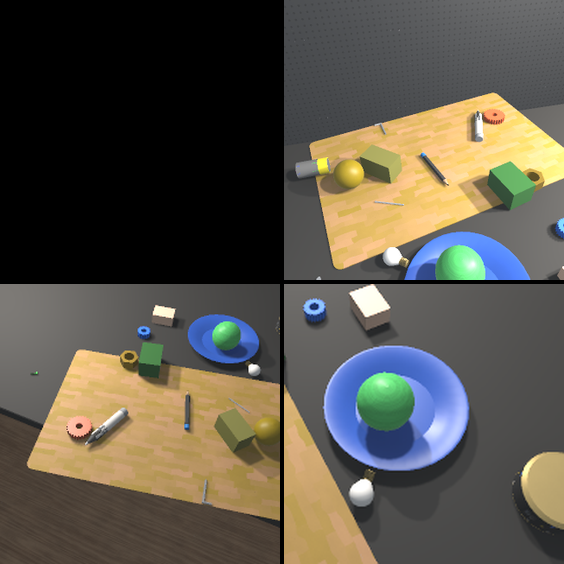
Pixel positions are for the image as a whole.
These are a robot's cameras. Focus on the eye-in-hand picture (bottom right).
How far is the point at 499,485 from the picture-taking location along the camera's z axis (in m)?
0.42

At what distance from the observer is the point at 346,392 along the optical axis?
43.1 cm

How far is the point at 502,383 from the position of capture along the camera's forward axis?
48.5cm

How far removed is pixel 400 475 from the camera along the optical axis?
40.3 cm

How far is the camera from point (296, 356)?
45.8cm

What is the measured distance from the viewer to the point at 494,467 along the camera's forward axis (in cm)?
42.7

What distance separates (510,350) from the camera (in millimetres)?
513

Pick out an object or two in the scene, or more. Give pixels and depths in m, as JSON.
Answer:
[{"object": "plate", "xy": [426, 422], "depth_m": 0.436}, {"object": "bulb", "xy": [363, 490], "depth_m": 0.361}, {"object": "ball", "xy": [385, 402], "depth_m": 0.366}, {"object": "can", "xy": [558, 494], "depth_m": 0.386}]
